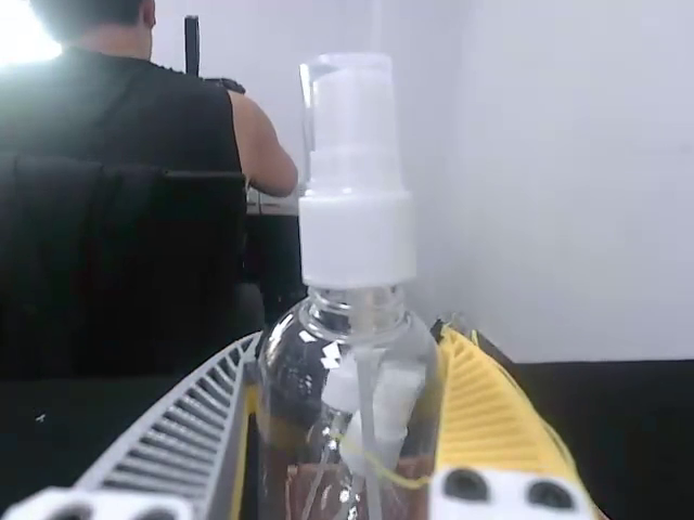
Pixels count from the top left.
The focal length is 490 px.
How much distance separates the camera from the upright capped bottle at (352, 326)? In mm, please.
Looks like 107 mm.
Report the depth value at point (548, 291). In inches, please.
Close to 44.7 in.
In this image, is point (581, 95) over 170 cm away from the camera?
No
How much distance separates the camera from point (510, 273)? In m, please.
Close to 1.285 m.
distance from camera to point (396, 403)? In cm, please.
I'd say 10.6 cm.
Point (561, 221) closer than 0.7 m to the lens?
No
